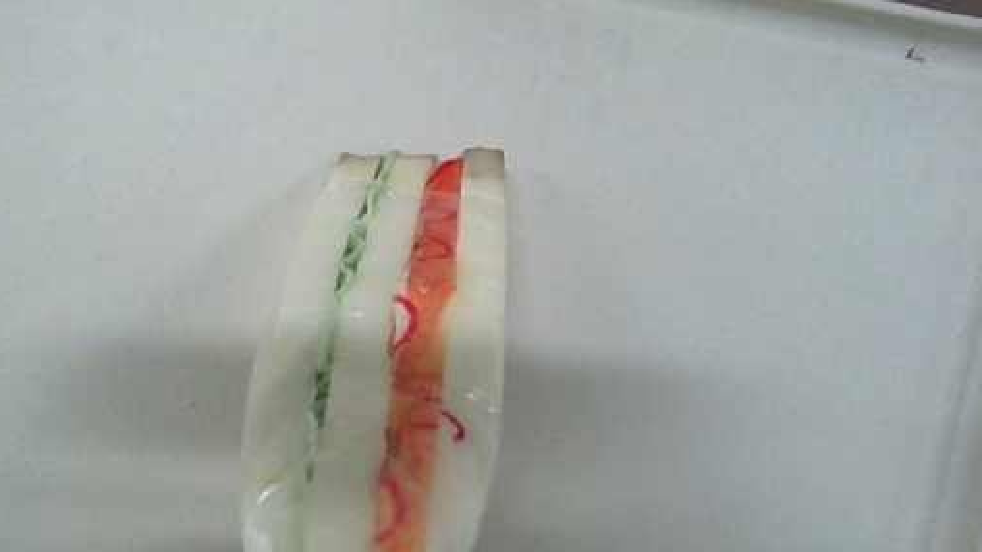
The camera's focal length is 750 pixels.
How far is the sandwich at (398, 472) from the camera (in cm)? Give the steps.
Physical span ≈ 4.5 cm
Edge pixels: (244, 460), (492, 480)
Apparent span = sqrt((492 - 244)^2 + (480 - 460)^2) = 249 px
Depth = focal length * physical span / apparent span = 750 * 4.5 / 249 = 13.6 cm
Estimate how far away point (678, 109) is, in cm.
21.9
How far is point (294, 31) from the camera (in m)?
0.201
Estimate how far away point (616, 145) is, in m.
0.218
